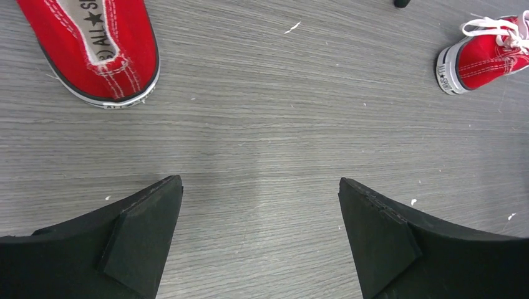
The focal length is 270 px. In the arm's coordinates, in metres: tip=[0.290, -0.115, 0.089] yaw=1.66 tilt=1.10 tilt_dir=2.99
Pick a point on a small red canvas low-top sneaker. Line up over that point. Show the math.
Small red canvas low-top sneaker: at (489, 55)
Going straight down, the gripper lands at: (219, 187)
Offset right in the image ≈ 0.324 m
Offset up in the image ≈ 0.167 m
Image right, in the arm's axes = (cos(yaw), sin(yaw)) = (cos(1.66), sin(1.66)) = (-0.089, 0.996)
Image up, in the arm's axes = (-sin(yaw), cos(yaw)) = (-0.996, -0.089)
Move = offset right * image right + offset up * image up = 0.324 * (-0.089, 0.996) + 0.167 * (-0.996, -0.089) = (-0.195, 0.308) m
Goal = tip + move = (0.290, -0.115) + (-0.195, 0.308) = (0.095, 0.193) m
Length of the move = sqrt((-0.195)^2 + 0.308^2) = 0.365 m
Already lined up (within 0.02 m)? 0.365 >= 0.02, so no
